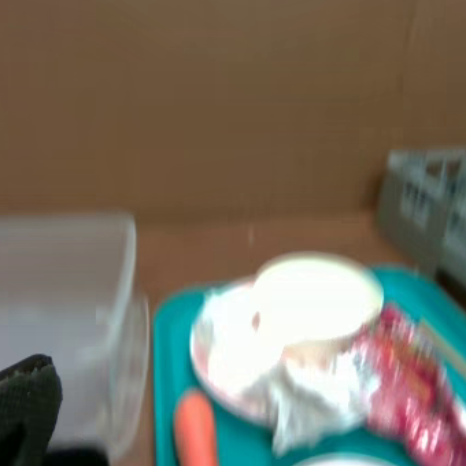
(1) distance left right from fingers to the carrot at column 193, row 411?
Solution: Close to 57 mm left.
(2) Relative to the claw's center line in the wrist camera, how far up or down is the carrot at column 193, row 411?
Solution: It's 196 mm down.
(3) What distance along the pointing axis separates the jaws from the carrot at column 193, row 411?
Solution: Roughly 160 mm.
